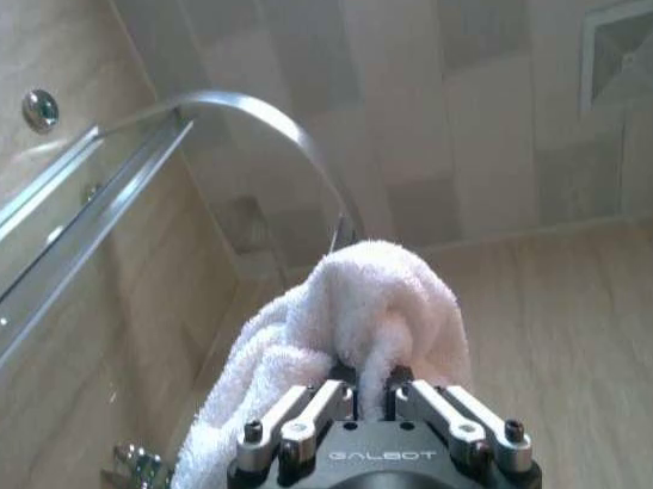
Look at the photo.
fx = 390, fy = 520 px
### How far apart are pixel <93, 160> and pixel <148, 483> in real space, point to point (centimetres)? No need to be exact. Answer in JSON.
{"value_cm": 85}

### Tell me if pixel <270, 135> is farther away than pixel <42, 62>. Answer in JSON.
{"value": true}

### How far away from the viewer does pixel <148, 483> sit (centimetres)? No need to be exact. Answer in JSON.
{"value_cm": 133}

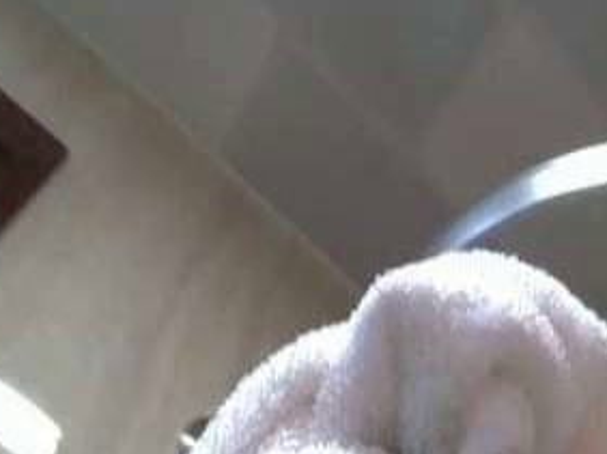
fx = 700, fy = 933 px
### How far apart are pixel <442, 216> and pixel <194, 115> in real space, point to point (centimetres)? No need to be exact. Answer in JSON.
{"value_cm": 51}

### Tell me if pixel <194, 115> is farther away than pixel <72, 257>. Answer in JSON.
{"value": true}

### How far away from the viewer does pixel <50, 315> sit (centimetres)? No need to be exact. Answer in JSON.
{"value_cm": 115}

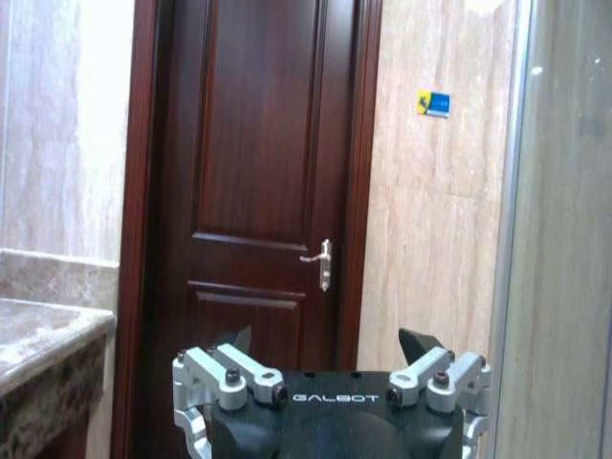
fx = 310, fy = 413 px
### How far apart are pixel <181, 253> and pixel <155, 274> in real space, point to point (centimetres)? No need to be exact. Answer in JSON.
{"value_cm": 10}

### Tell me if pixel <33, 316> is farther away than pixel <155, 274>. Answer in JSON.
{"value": false}

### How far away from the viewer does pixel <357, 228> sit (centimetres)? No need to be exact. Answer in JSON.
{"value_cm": 106}

